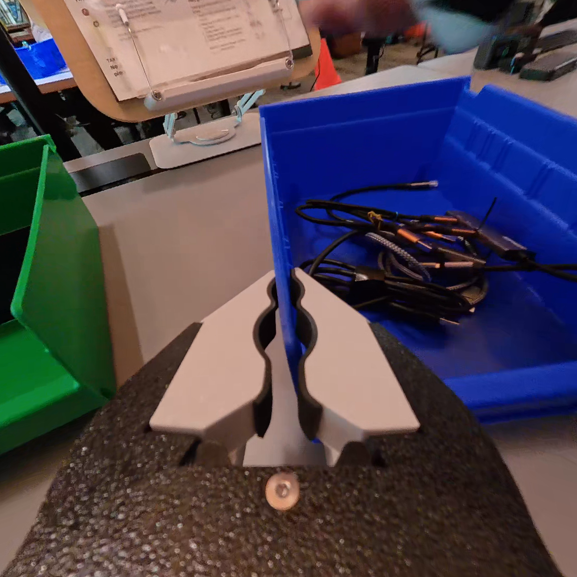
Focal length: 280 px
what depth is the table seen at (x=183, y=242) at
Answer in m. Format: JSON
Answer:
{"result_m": 0.321}
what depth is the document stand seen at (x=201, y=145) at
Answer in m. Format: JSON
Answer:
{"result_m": 0.504}
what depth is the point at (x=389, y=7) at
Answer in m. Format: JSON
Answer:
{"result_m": 0.135}
